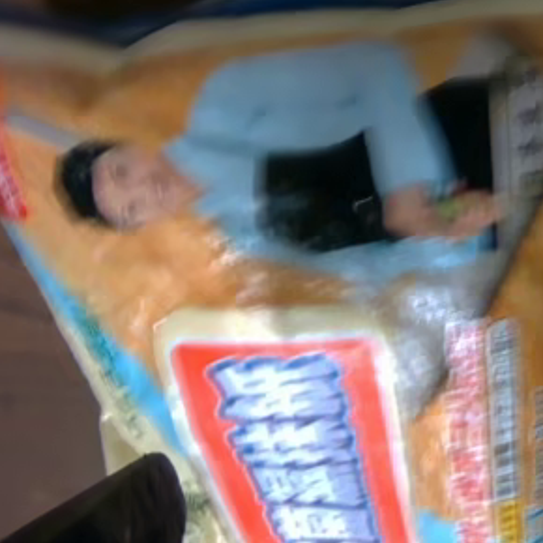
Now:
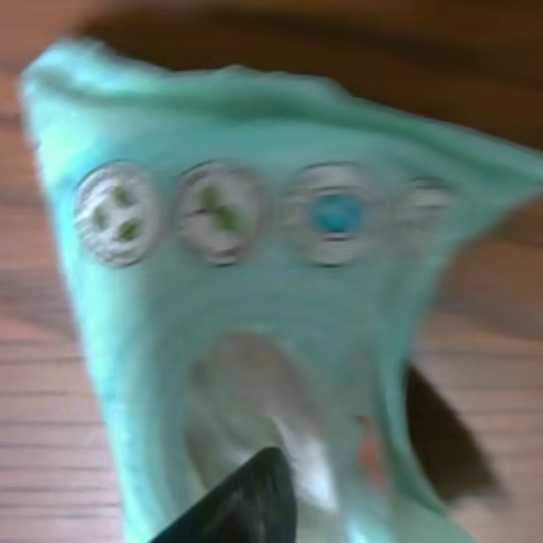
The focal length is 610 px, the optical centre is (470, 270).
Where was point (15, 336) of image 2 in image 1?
out of view
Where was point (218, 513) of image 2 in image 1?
on the gripper
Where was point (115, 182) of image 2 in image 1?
out of view
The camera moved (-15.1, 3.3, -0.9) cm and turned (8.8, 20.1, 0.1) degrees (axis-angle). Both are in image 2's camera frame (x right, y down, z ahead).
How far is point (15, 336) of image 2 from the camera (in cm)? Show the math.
Match in image 1: out of view, so can't triangulate
Depth: about 11.2 cm
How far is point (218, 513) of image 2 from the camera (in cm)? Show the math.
Match in image 1: it moves with the camera, so can't triangulate
Depth: about 7.4 cm
